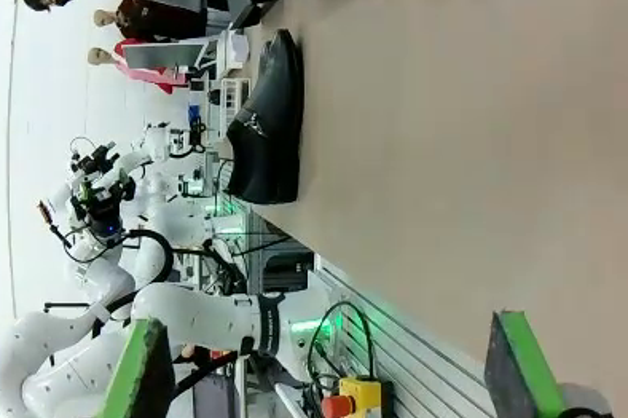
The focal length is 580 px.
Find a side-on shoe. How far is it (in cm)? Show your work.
Position in the image: (263, 118)
Edges: (259, 205), (271, 41)
Size in pixels = sqrt((271 - 259)**2 + (205 - 41)**2) = 164 px
Physical size ~ 26.1 cm
Distance from the camera = focal length * physical size / size in pixels = 580 * 26.1 / 164 = 92.3 cm
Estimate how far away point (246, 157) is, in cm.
87.3
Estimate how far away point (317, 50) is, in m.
0.80
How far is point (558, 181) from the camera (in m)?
0.31
